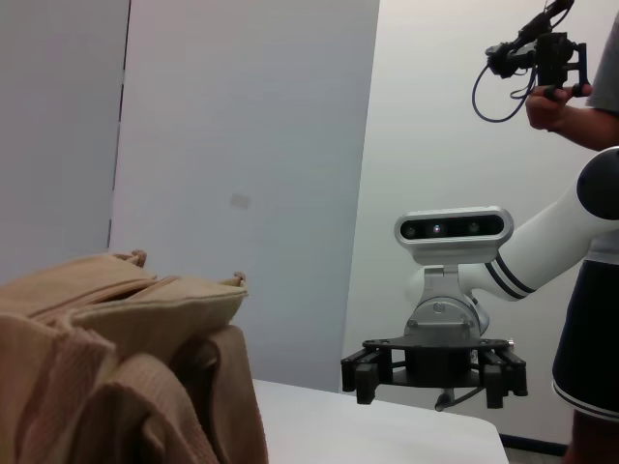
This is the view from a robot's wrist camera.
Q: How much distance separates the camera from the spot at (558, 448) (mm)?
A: 2388 millimeters
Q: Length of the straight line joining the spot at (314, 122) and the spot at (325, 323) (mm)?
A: 365 millimeters
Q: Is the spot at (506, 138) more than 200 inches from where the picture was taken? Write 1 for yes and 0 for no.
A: 0
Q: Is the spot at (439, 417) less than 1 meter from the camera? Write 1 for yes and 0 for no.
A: 1
